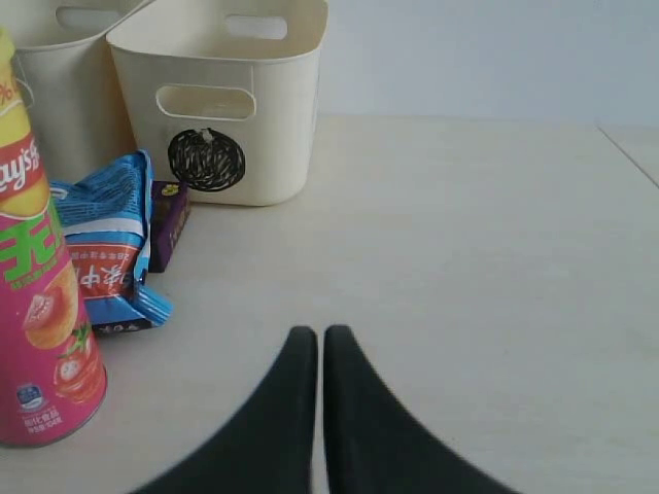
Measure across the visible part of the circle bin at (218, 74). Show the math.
Physical size: about 15.8 cm
Opposite edges: (127, 102), (316, 102)
Size in the image = 316 - 127 = 189 px
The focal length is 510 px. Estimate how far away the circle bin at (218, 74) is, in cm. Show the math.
Distance = focal length * physical size / size in the image = 510 * 15.8 / 189 = 42.6 cm
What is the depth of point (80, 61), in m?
0.42
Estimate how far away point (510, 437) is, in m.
0.29
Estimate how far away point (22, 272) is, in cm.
22.0
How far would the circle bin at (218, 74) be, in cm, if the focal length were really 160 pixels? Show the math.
Distance = focal length * physical size / size in the image = 160 * 15.8 / 189 = 13.4 cm
